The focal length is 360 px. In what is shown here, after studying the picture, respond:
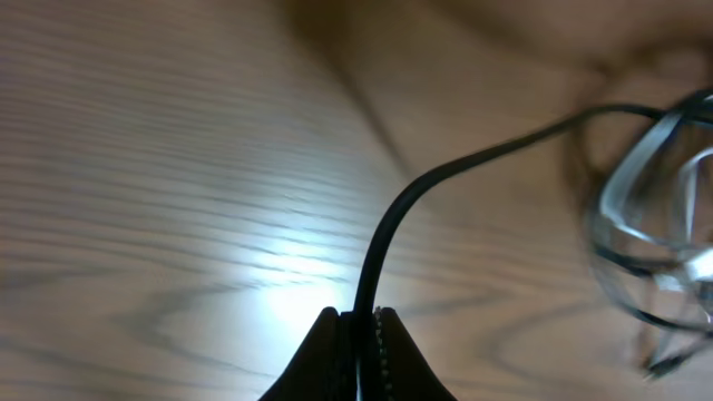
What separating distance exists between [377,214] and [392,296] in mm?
53

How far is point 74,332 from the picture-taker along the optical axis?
0.190 m

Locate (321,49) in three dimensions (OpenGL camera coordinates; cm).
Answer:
(-1.7, 6.5, -15.5)

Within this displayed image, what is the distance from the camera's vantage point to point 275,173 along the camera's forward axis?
17.2 cm

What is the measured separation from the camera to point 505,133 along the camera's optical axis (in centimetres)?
18.1

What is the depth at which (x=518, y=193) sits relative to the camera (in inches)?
7.65

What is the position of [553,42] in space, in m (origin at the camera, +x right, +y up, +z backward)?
(0.090, 0.074, -0.167)

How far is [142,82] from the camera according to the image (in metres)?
0.150

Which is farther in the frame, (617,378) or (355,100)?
(617,378)

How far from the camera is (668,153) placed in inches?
7.79

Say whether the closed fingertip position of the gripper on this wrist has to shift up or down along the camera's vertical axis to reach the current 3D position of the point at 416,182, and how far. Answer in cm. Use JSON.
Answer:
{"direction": "up", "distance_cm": 4.3}

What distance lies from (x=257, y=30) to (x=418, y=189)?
0.104 meters

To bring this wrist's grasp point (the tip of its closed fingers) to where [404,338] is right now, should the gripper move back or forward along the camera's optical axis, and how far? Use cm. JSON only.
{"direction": "back", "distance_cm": 2.0}

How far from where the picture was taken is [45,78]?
145 millimetres

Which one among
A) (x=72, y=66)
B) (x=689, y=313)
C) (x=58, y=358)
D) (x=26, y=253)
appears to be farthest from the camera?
(x=689, y=313)

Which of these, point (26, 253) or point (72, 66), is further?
point (26, 253)

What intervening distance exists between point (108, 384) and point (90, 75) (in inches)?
6.76

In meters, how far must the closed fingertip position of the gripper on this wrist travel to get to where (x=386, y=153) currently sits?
0.100

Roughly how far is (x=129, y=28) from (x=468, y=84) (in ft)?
0.477

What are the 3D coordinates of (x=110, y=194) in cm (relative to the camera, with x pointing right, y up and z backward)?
(-11.5, 0.3, -16.5)

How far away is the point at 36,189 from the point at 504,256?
0.236 m

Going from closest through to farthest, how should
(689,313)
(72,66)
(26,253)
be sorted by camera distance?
1. (72,66)
2. (26,253)
3. (689,313)

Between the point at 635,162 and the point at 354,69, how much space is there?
0.162m

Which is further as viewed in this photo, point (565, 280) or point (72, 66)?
point (565, 280)

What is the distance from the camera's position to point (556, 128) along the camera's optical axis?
18.3 cm

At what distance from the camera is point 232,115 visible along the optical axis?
0.160 metres

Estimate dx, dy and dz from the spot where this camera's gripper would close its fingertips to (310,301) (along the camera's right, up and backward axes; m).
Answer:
(-0.027, -0.022, -0.107)
